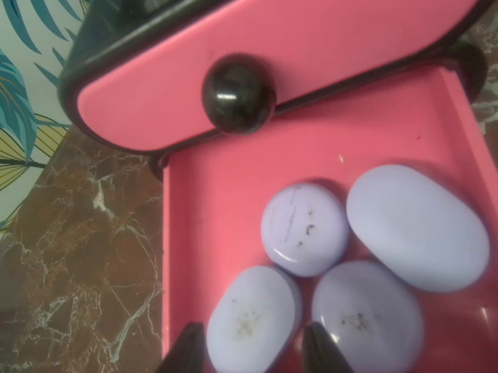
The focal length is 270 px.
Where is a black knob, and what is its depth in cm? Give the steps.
Pixel: (237, 90)
Edge pixels: (202, 94), (275, 94)
Span in the image = 275 - 202 = 73 px
Physical span ~ 2.8 cm
Distance = focal length * physical span / span in the image = 270 * 2.8 / 73 = 10.4 cm
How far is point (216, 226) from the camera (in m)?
0.190
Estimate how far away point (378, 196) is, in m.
0.135
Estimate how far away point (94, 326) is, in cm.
30.2
